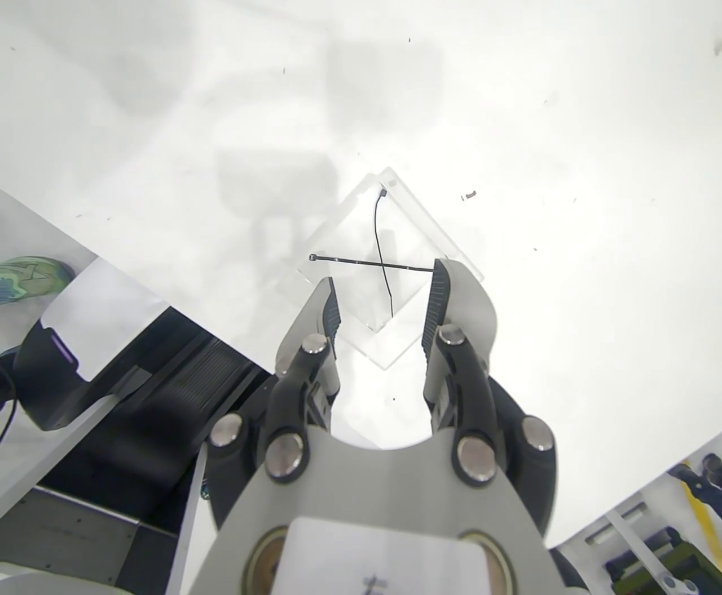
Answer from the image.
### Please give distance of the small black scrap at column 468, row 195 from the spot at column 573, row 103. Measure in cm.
9.7 centimeters.

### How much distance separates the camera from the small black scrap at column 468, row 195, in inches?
7.4 inches.

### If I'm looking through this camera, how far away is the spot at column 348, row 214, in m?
0.178 meters.

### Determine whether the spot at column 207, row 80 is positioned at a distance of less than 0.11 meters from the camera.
No.

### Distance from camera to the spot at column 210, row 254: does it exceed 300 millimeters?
No.

